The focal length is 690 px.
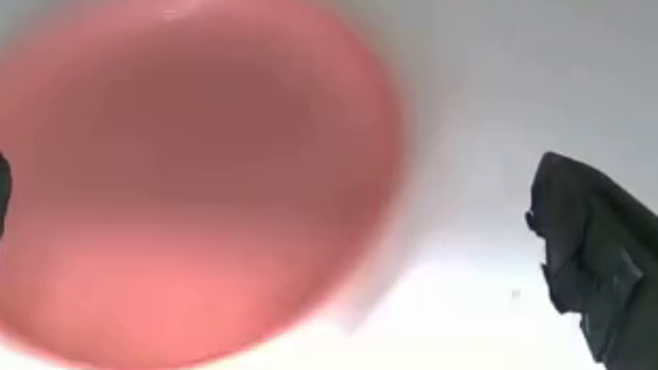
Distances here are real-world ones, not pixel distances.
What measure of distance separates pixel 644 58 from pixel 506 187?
66 millimetres

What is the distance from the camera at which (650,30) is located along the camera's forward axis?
0.248m

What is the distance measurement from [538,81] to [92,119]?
0.156 metres

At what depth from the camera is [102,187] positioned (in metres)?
0.232

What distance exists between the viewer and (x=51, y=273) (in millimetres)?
219

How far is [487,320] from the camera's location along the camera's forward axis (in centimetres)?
20.5

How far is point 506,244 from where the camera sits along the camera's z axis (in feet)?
0.709

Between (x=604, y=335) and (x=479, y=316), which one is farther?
(x=479, y=316)

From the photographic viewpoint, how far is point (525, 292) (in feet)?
0.683

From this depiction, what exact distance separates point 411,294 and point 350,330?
21 millimetres

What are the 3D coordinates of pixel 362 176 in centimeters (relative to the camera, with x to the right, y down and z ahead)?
(1.0, -0.3, 22.1)

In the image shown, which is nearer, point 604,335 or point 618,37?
point 604,335

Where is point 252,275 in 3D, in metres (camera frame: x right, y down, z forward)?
(-0.024, 0.028, 0.212)

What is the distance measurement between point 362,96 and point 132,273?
96 millimetres

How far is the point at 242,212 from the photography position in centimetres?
22.6

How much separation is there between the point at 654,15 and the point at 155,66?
0.175 metres

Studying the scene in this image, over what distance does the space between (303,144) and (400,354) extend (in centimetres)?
7.5

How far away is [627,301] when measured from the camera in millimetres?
100

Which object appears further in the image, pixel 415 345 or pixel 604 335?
pixel 415 345

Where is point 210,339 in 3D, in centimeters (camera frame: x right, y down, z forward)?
(-3.6, 4.6, 20.4)

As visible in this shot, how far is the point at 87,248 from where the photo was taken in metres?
0.222
